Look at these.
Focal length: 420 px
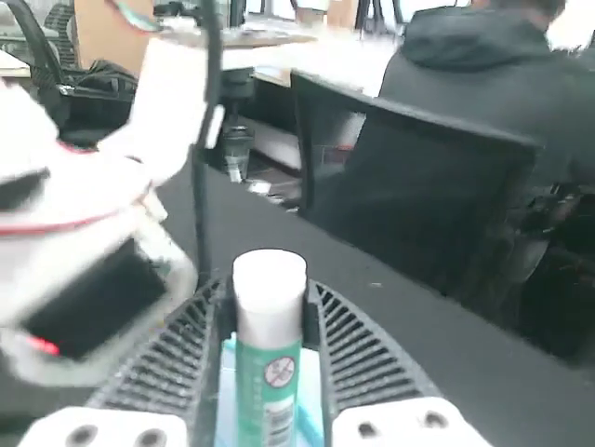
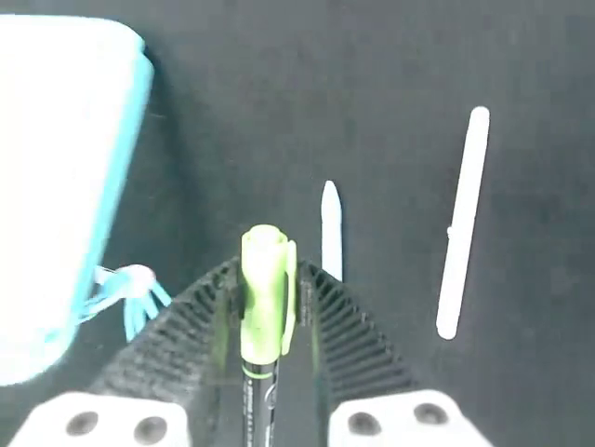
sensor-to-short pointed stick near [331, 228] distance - 28 centimeters
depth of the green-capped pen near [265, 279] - 12 centimeters
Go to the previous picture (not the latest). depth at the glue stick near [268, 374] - 13 centimeters
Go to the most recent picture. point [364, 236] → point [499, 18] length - 17 centimeters
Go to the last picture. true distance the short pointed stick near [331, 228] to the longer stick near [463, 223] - 9 centimeters
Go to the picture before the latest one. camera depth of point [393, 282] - 45 centimeters
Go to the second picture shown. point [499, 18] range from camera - 28 centimeters
